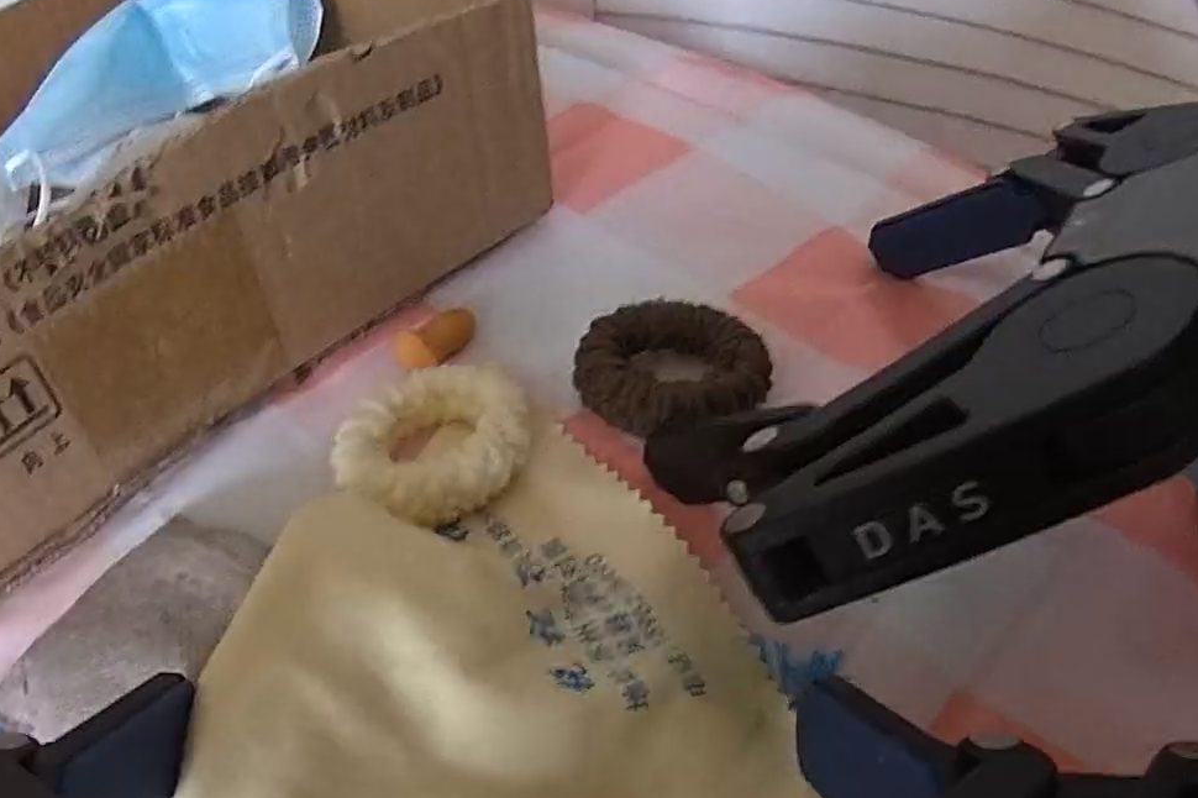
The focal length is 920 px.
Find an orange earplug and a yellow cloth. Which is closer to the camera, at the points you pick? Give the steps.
Orange earplug: pixel (434, 341), depth ≈ 23.8 cm
Yellow cloth: pixel (462, 662), depth ≈ 14.1 cm
Comparison: 14.1 < 23.8
Closer to the camera: yellow cloth
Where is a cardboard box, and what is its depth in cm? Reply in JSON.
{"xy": [166, 329], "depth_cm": 20.2}
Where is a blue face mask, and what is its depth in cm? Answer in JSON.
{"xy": [153, 57], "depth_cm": 31.0}
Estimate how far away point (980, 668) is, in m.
0.17
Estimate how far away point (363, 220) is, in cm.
22.6
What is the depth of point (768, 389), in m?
0.22
